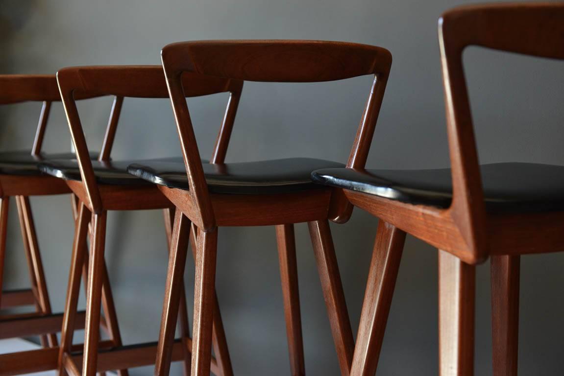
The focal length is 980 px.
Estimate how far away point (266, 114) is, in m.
2.62
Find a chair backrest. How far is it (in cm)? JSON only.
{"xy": [269, 70], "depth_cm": 164.1}
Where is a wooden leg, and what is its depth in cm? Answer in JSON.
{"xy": [35, 261], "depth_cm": 297.2}
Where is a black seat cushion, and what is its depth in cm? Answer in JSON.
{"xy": [239, 175], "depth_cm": 179.9}
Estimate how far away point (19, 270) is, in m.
3.88
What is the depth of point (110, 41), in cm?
323.1
